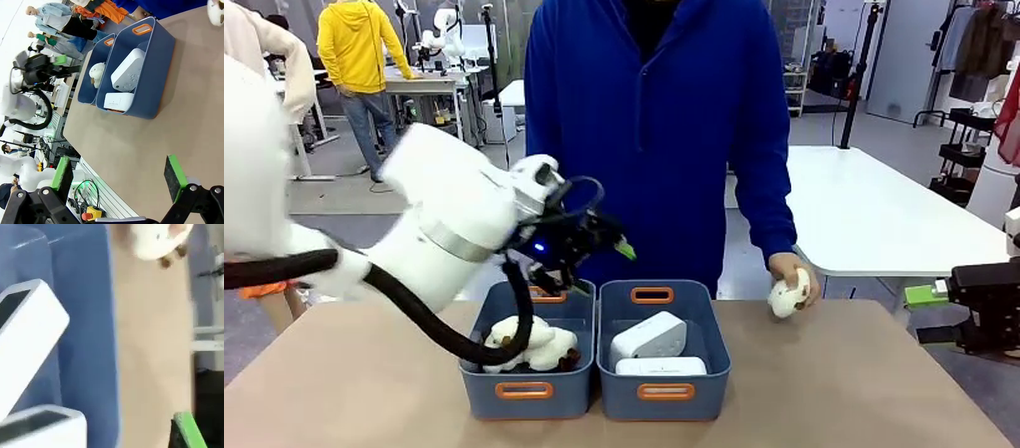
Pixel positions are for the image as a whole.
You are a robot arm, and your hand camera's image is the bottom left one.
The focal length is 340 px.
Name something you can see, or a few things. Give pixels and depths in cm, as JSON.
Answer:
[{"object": "tilted clock", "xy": [3, 352], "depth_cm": 25.8}, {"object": "basket", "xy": [92, 338], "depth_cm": 36.9}]

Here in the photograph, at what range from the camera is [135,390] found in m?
0.55

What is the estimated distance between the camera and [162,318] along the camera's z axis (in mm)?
618

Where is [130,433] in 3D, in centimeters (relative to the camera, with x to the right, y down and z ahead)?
(3.2, 15.9, 54.0)

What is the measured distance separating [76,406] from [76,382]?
0.096ft

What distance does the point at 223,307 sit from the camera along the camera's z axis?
11.255ft

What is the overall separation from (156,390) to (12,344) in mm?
387

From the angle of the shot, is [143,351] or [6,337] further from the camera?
[143,351]

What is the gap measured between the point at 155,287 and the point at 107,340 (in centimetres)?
27.5

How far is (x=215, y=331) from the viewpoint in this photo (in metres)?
2.55

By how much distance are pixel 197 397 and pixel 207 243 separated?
1.98 metres

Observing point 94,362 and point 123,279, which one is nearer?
point 94,362

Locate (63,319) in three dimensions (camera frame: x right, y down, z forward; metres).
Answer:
(-0.045, -0.015, 0.309)

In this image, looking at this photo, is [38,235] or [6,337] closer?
[6,337]

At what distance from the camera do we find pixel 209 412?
5.249 ft

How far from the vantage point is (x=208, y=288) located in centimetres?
319.6

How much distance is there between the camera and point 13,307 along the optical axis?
28.6cm

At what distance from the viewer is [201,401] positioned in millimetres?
1699
